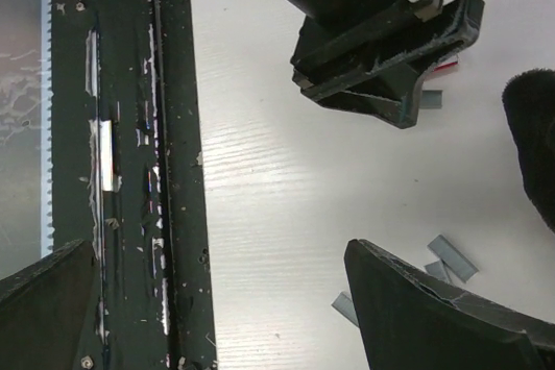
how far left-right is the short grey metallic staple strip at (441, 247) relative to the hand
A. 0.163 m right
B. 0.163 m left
A. 0.163 m right
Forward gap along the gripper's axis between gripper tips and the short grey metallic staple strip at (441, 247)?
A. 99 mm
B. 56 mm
A. 99 mm
